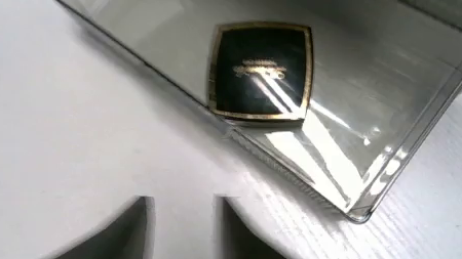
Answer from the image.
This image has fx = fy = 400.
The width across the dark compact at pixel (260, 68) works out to 6.5cm.
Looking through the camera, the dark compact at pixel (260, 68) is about 25.7cm away.
